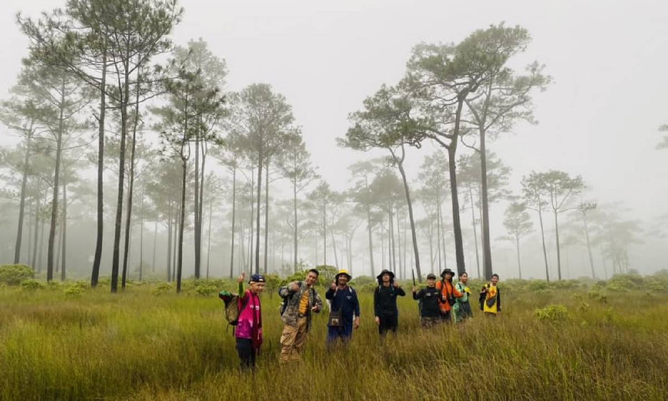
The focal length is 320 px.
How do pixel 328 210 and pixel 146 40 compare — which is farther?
pixel 328 210

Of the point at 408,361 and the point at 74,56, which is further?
the point at 74,56

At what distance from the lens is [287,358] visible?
5.51m

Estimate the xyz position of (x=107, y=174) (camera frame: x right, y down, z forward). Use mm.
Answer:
(-53585, -6130, 76062)

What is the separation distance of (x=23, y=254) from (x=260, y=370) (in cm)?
5937

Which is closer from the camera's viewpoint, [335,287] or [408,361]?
[408,361]

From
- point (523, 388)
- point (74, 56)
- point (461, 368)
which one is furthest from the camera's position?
point (74, 56)

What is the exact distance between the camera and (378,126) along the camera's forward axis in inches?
746

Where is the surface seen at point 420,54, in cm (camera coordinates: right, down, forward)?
(591, -1000, 2206)

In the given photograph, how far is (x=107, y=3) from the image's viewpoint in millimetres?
12641

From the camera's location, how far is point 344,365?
177 inches

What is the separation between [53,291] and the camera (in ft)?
41.0

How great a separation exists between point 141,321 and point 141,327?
0.68 m

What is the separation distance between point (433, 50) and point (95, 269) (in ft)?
75.9

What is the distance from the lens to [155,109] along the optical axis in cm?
1989

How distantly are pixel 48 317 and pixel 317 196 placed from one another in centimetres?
2733

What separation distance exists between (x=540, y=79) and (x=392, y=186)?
51.5 ft

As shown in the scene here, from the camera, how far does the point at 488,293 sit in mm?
8898

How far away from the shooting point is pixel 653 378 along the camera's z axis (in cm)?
339

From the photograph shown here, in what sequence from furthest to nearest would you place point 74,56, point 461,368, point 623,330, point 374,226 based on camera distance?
point 374,226
point 74,56
point 623,330
point 461,368

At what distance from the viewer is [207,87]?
22.4 metres

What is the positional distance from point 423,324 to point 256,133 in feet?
61.6

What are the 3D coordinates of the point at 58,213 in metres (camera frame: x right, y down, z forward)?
(-18.18, 0.86, 21.17)
